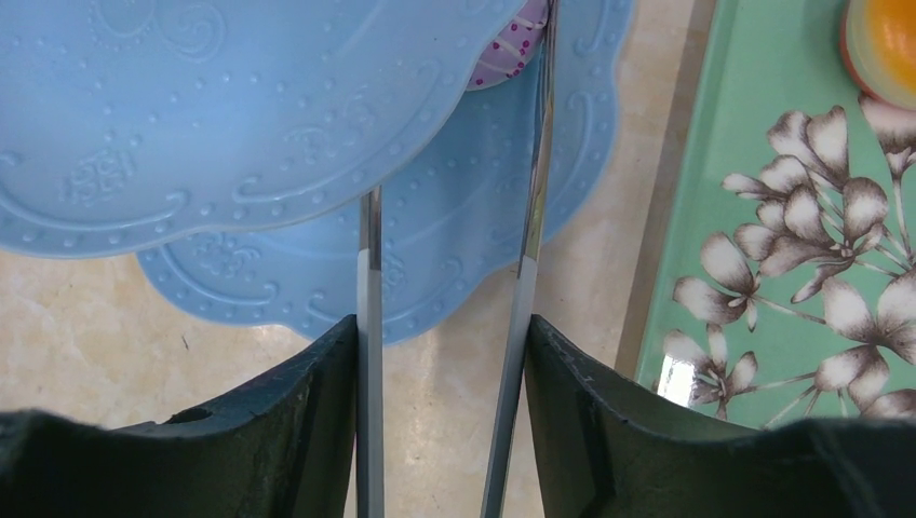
the pink treat at (503, 59) lateral offset from jaws = Right by 21 millimetres
TCP advance needed to reach the pink treat at (503, 59) = 86 millimetres
